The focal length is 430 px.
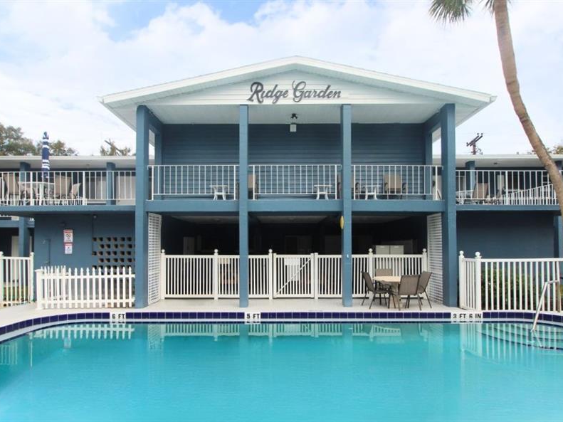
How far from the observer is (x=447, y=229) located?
1024cm

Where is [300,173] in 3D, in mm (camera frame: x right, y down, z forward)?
(570, -1099, 12575)

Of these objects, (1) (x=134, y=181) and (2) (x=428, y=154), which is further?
(1) (x=134, y=181)

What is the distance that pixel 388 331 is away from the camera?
28.0 ft

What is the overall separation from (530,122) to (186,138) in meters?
9.31

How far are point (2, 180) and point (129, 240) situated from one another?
3.61 m

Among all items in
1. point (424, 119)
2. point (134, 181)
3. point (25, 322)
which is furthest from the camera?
point (134, 181)

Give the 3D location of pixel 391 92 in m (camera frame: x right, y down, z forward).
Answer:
(2.70, -2.89, 10.41)

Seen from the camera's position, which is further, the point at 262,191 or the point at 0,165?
the point at 0,165

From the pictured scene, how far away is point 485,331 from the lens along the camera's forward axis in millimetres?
8288

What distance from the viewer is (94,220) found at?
12622mm

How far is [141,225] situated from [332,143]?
19.2 ft

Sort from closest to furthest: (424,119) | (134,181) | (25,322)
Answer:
1. (25,322)
2. (424,119)
3. (134,181)

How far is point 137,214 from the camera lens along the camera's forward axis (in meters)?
10.6

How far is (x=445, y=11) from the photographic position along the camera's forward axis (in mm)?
10592

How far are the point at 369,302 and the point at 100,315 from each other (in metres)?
6.37

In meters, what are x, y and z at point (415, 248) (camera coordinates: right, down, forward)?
(4.24, 1.17, 13.41)

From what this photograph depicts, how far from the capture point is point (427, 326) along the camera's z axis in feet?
29.3

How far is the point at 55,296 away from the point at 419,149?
412 inches

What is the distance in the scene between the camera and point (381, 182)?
12891mm

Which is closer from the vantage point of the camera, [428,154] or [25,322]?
[25,322]

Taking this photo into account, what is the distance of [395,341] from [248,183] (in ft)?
17.8

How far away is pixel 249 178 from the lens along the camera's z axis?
38.6ft
